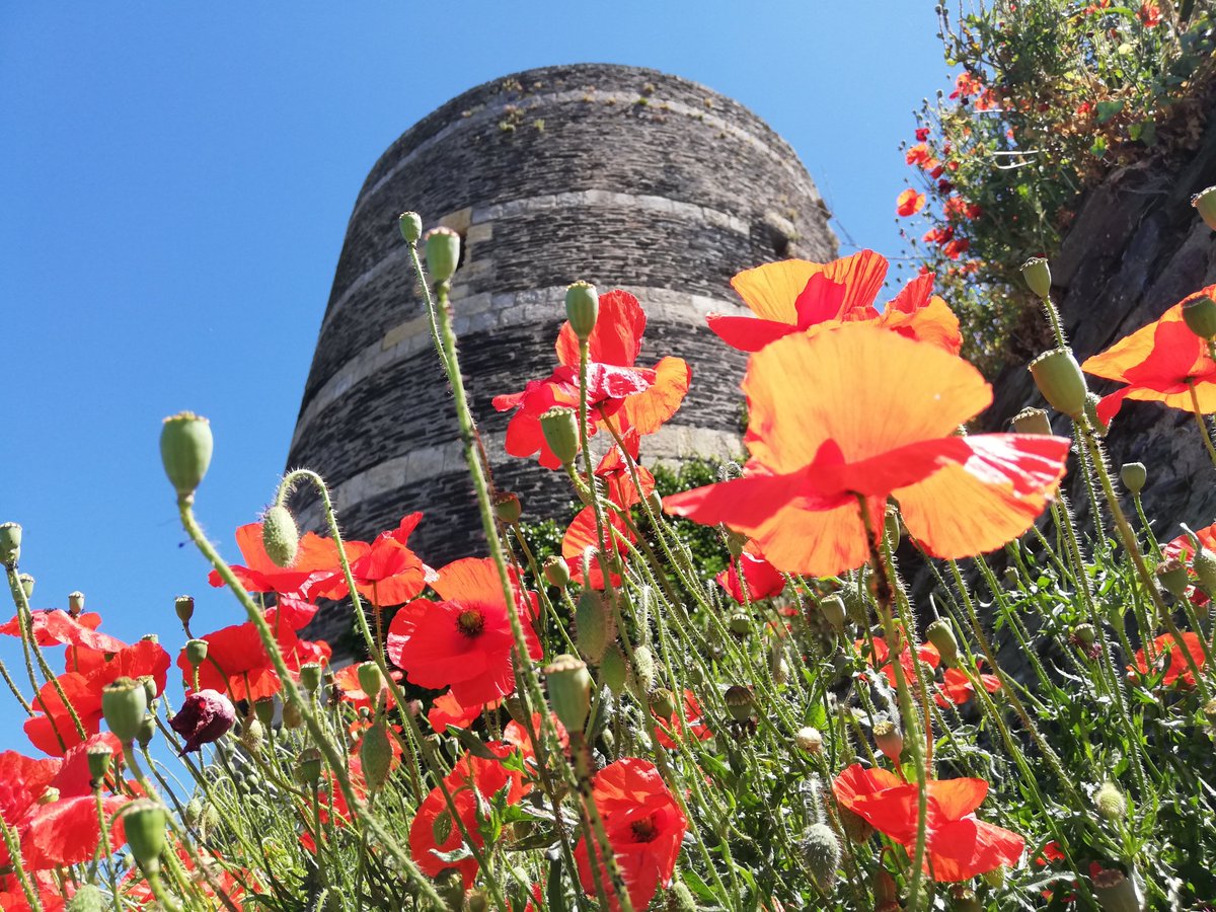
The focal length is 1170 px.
[request] Along whichever side is longest, how long is the green seed pod at 186,451?
[reply] 0.6 inches
[request] Tell me if the green seed pod at 186,451 would slide into a 0.9 inches opening without touching the sides.
[reply] yes
[request] Give me the depth of the red poppy flower at 871,452.
[reply] 8.8 inches
[request] From the camera, how far is the green seed pod at 186,451?
[reply] 8.7 inches
[request] Quick question, how long is the red poppy flower at 871,452?
[reply] 3.0 inches
[request] how far is the green seed pod at 186,451 from the red poppy flower at 871,452 in real life
[reply] 5.1 inches
